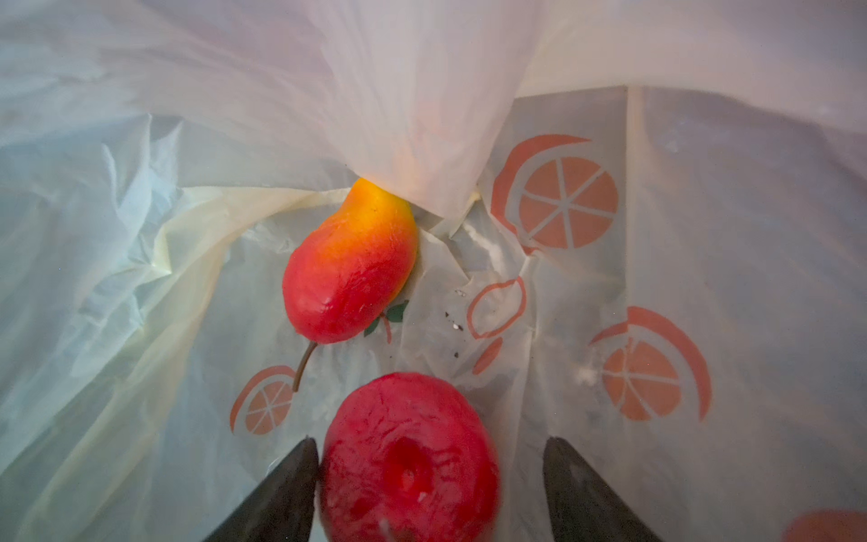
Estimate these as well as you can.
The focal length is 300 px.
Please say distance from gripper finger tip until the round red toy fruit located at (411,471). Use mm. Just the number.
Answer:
11
